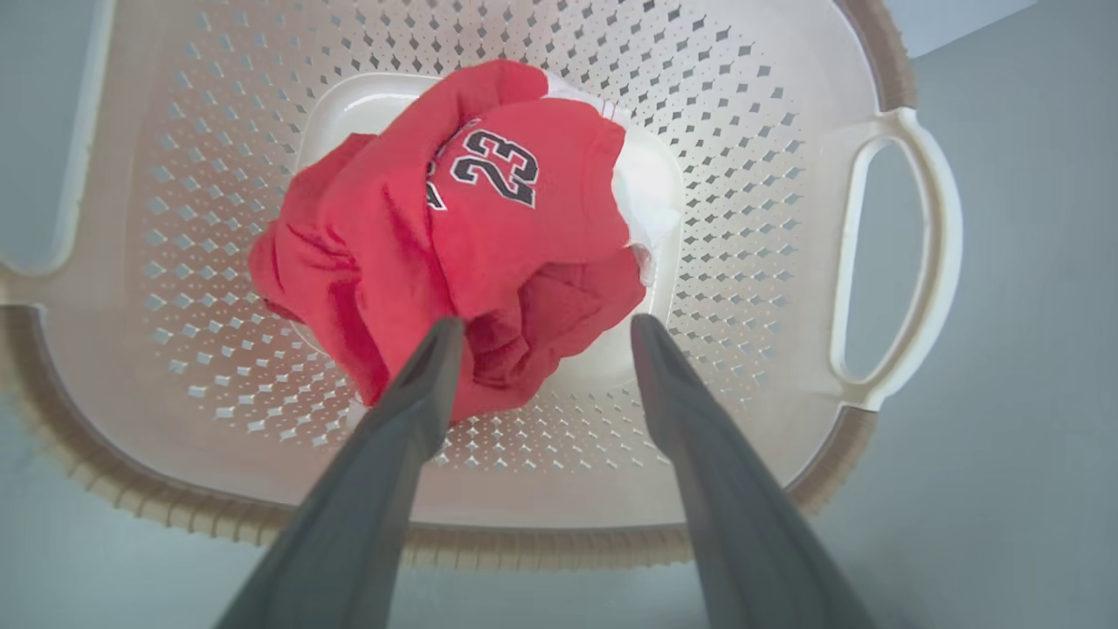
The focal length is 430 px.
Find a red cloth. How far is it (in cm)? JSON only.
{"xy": [386, 254], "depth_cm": 16.2}
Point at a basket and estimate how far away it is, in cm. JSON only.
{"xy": [184, 398], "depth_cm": 15.0}
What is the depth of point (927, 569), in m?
0.359
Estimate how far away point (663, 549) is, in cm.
13.9
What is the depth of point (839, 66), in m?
0.182
